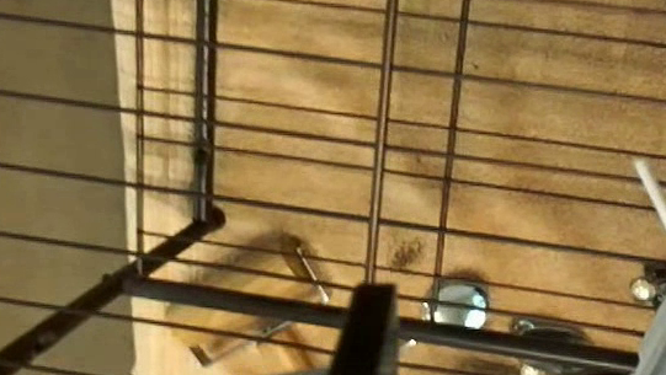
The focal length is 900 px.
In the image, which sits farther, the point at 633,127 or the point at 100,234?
the point at 100,234

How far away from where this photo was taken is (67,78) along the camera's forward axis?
1.603 meters

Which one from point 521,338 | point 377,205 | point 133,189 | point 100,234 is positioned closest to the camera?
point 377,205

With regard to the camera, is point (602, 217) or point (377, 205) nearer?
point (377, 205)

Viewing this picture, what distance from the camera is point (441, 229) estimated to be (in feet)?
2.109

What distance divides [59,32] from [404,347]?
108.6 cm

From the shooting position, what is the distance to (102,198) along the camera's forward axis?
5.398 ft

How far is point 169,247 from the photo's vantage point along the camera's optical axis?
0.653 m

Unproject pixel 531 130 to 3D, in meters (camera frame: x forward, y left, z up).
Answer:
(0.619, -0.138, 0.040)

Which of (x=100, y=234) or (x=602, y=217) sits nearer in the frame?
(x=602, y=217)

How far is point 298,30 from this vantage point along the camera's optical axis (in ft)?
2.132

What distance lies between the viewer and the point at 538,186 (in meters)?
0.628

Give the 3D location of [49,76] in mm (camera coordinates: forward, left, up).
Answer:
(1613, 467, 184)

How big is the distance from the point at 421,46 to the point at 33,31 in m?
1.126

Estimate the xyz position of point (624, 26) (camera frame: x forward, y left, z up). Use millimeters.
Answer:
(581, -193, 107)

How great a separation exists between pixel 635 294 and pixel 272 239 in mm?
275

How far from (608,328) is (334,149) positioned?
24.1 cm

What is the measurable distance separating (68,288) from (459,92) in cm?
125.3

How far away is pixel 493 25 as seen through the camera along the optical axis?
60.5 cm

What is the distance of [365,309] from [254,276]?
57.1 centimetres

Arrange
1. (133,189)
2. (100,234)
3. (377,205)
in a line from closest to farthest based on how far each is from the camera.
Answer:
(377,205) → (133,189) → (100,234)

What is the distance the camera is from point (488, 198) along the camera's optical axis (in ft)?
2.106

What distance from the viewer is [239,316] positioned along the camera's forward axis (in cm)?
71.6
